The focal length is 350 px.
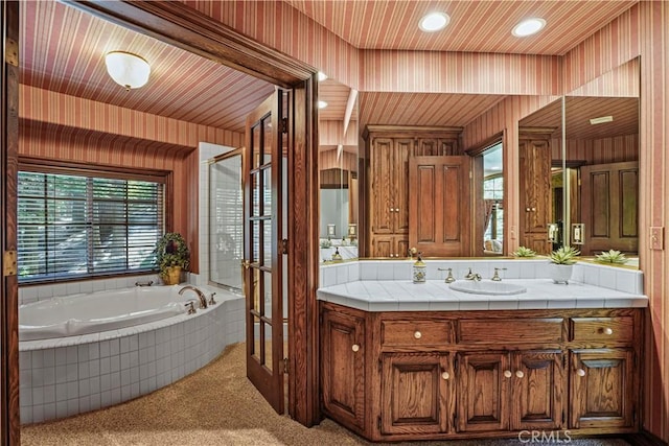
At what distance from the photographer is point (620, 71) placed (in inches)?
79.6

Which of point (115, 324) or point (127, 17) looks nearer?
point (127, 17)

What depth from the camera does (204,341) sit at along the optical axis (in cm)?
285

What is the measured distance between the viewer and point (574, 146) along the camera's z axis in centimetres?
232

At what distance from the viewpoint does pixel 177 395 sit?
237 cm

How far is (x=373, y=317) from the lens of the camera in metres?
1.78

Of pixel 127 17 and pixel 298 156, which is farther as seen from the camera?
pixel 298 156

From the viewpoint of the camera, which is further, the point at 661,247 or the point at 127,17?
the point at 661,247

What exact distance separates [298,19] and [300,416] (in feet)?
7.53

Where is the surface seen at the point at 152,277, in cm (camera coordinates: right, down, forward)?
(-202, 60, 382)

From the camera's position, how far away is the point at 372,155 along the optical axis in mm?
2396

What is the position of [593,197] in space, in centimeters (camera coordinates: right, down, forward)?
(166, -16, 222)

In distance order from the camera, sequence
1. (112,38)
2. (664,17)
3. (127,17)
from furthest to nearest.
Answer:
(112,38) > (664,17) > (127,17)

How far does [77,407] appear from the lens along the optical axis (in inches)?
84.4

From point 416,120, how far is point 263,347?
1.88m

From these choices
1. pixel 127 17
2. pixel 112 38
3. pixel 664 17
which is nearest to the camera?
pixel 127 17

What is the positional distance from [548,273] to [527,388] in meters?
0.93

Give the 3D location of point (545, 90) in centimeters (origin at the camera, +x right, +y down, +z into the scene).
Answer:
(149, -94, 244)

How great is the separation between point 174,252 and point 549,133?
12.1 feet

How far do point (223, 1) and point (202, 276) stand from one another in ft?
9.60

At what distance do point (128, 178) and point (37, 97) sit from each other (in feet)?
3.45

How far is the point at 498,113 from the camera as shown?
96.3 inches

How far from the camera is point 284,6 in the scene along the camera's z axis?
1889 mm
